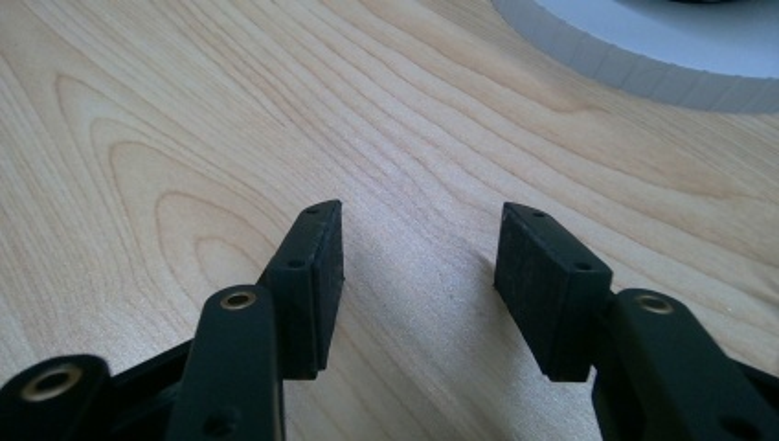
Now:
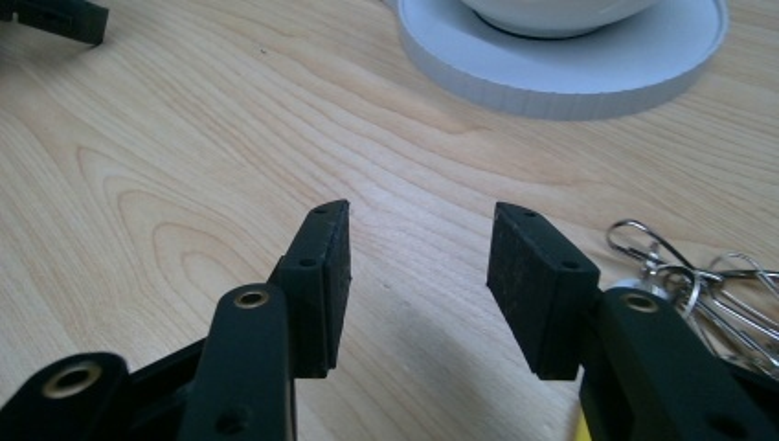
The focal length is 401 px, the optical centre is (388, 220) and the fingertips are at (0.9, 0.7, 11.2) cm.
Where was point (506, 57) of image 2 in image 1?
[638, 21]
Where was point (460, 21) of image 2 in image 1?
out of view
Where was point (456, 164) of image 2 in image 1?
[566, 153]
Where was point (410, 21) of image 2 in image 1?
out of view
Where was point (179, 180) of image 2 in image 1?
[194, 135]
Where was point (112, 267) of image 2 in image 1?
[98, 247]
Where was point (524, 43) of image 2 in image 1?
[661, 4]
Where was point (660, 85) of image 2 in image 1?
out of view
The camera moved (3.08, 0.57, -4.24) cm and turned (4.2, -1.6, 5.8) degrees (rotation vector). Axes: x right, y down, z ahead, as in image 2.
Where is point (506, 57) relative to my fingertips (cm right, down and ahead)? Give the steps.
In image 1: (638, 21)
Lens distortion: small
With the camera's turn undone = (638, 21) rotated by (-4.2, 1.6, -5.8) degrees = (625, 29)
Disparity in x = 625 − 506 = 119 px
Pixels from centre = 625 − 388 = 237 px
Depth = (focal length × move right − pixels from centre × move ahead) ÷ disparity = (401 × 3.08 − 237 × (-4.24)) ÷ 119 = (1235.08 − (-1004.88)) ÷ 119 = 2239.96 ÷ 119 = 18.8 cm
Right of the camera = (x − centre x) × depth ÷ focal length = (506 − 388) × 18.8 ÷ 401 = 5.5 cm
Down from the camera = (y − centre y) × depth ÷ focal length = (57 − 220) × 18.8 ÷ 401 = -7.6 cm
From the fingertips = (right, down, depth) − fingertips = (5.5, -7.6, 18.8) − (0.9, 0.7, 11.2) = (4.6, -8.3, 7.6) cm
Between the fingers? no
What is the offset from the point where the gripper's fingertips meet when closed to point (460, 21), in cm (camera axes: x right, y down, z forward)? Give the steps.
In image 1: out of view, so can't triangulate
Depth ≈ 21.2 cm
Right of the camera = (x − centre x) × depth ÷ focal length = (460 − 388) × 21.2 ÷ 401 = 3.8 cm
Down from the camera = (y − centre y) × depth ÷ focal length = (21 − 220) × 21.2 ÷ 401 = -10.5 cm
From the fingertips = (right, down, depth) − fingertips = (3.8, -10.5, 21.2) − (0.9, 0.7, 11.2) = (2.9, -11.2, 10.0) cm
Between the fingers? no
